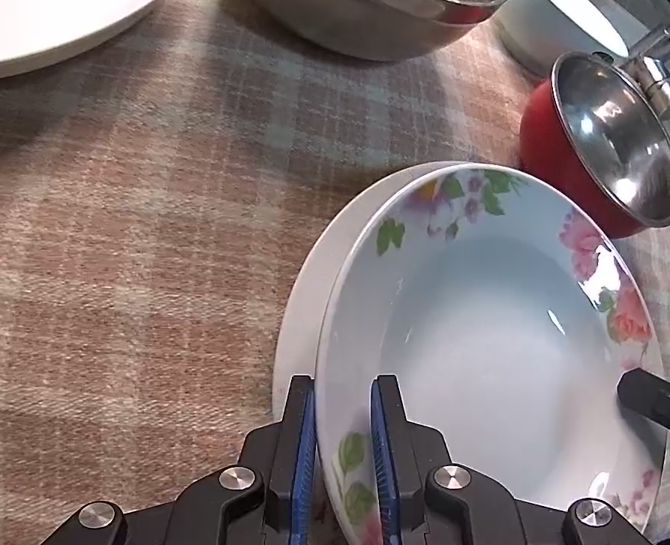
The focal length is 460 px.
* **sensor-to-point at (499, 130) distance:** 9.8 inches
* **line length the point at (130, 20) to the point at (127, 221):** 3.3 inches
* **the point at (283, 257) depth:** 7.0 inches
* **the point at (259, 507) depth value:** 2.9 inches
* **measured depth of the point at (130, 20):** 6.1 inches
* **the point at (386, 451) or the point at (127, 221) in front:** the point at (386, 451)
* **camera range to the point at (242, 424):** 6.0 inches
* **estimated 3D distance, the point at (499, 130) to the point at (259, 507):** 9.5 inches
